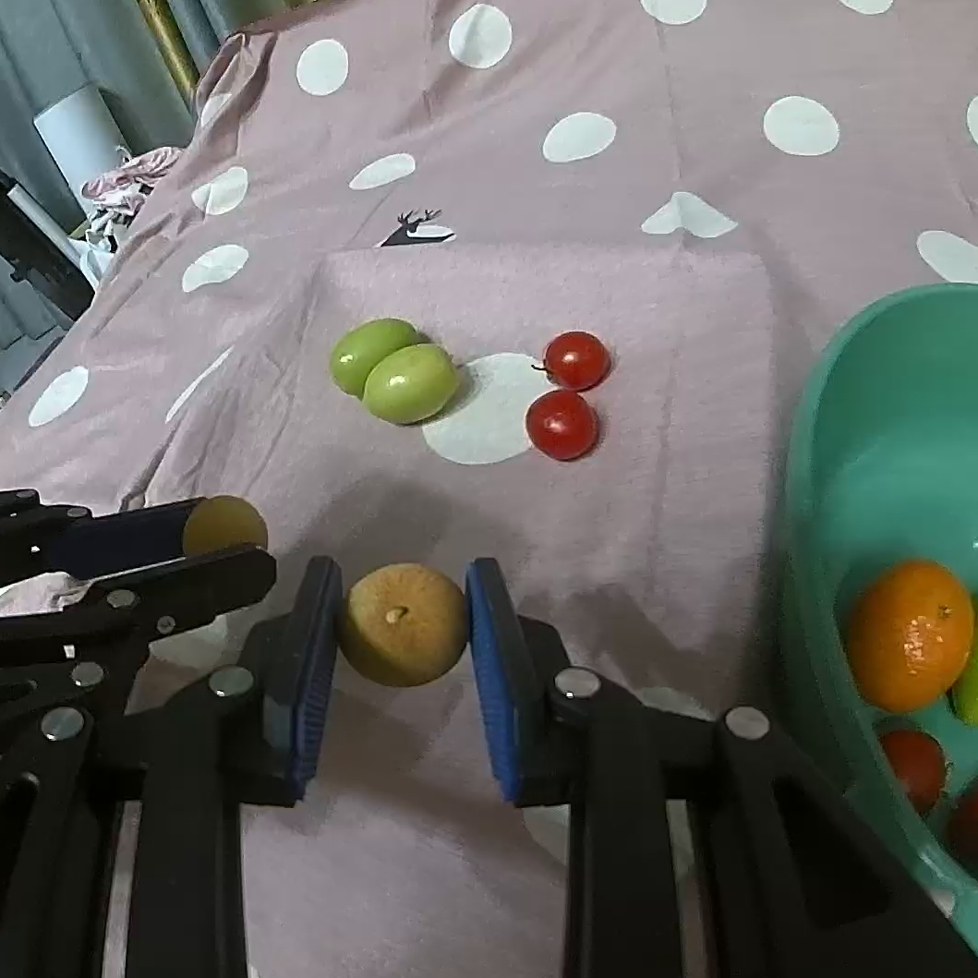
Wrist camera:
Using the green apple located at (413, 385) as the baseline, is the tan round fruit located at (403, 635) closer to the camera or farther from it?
closer

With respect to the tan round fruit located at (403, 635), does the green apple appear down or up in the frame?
up

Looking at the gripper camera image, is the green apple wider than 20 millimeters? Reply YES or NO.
YES

